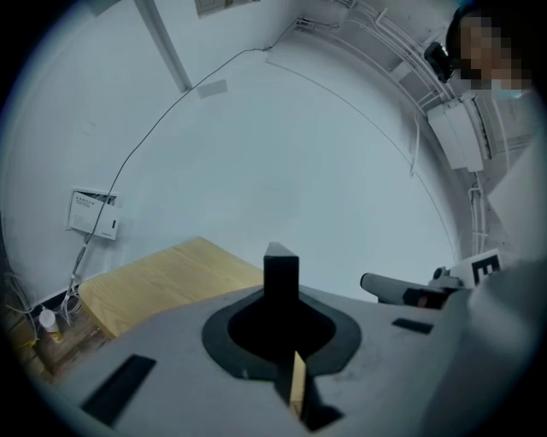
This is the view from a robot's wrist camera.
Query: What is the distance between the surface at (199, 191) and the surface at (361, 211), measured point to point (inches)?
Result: 39.4 in
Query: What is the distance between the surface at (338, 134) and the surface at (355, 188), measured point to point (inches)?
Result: 15.1 in
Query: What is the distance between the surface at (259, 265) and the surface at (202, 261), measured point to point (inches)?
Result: 12.8 in
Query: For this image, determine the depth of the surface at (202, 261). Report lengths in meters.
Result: 0.437 m
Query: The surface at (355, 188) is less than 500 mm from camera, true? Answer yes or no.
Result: No
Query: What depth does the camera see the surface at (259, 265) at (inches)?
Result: 26.9 in
